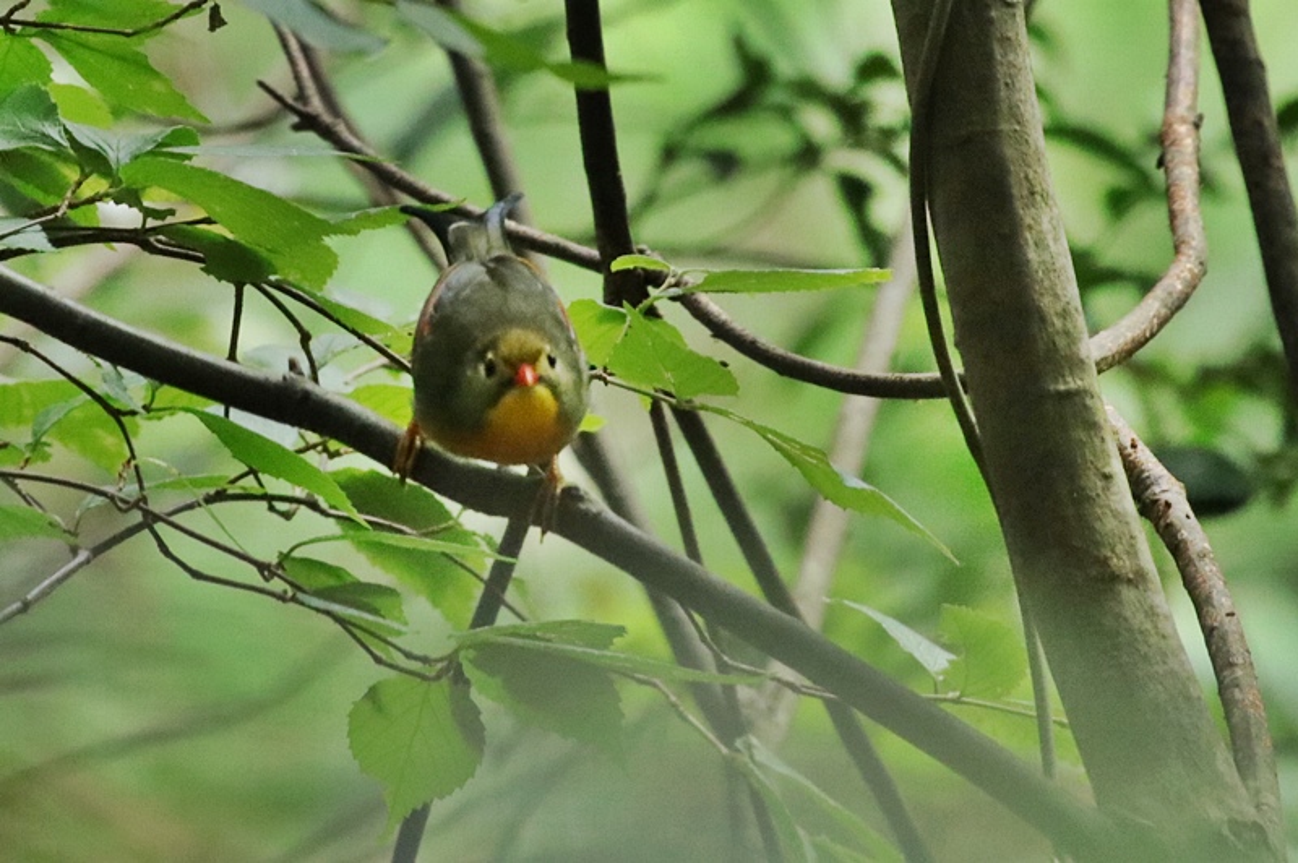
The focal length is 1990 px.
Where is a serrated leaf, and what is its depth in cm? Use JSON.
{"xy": [833, 480], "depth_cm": 57.5}
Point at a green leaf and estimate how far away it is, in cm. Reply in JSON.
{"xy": [602, 657], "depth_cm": 52.3}
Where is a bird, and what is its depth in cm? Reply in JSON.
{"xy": [494, 360], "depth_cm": 66.0}
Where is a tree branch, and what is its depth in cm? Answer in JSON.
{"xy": [1212, 615], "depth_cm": 57.7}
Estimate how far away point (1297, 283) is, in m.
0.721
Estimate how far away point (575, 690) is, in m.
0.585
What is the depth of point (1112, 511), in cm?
52.8
